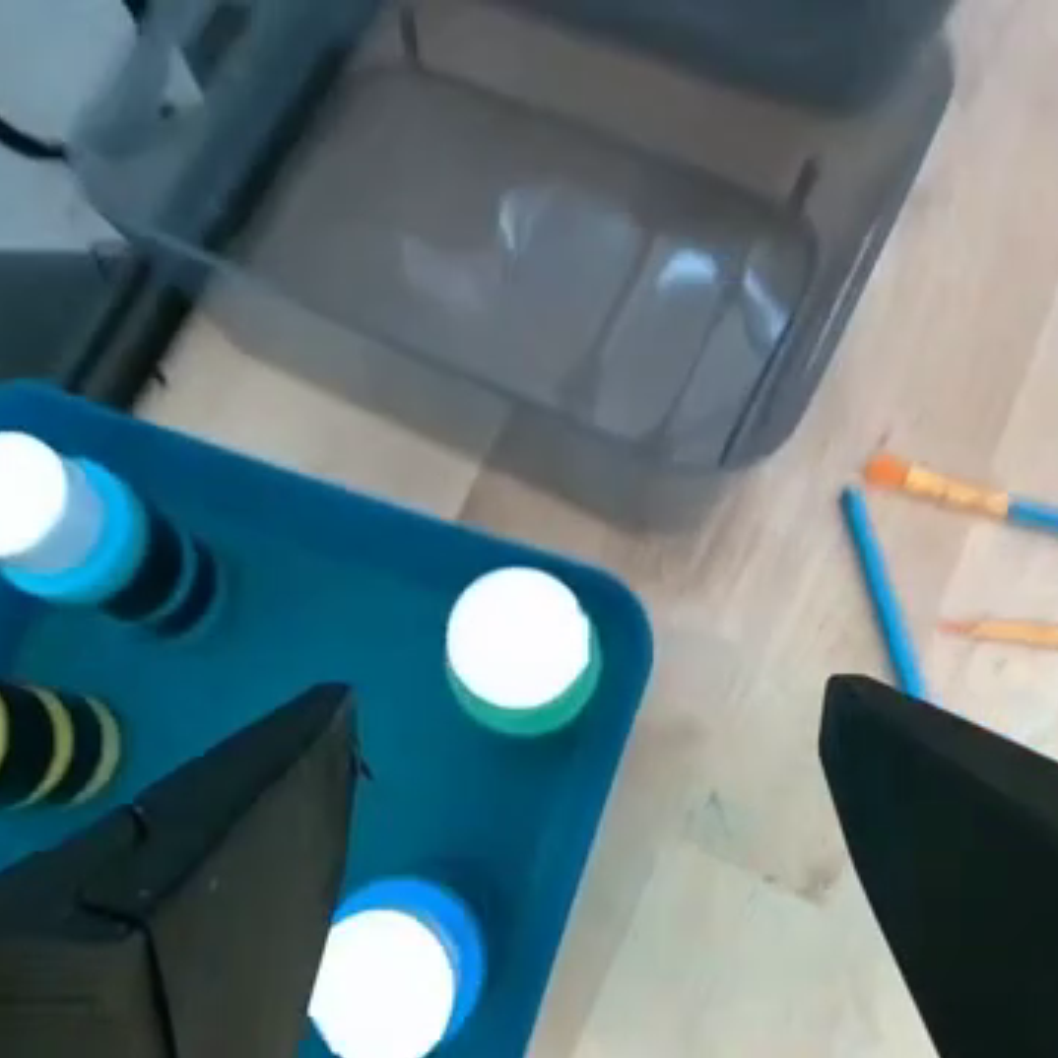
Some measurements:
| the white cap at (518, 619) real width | 1.1 inches |
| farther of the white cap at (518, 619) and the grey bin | the grey bin |
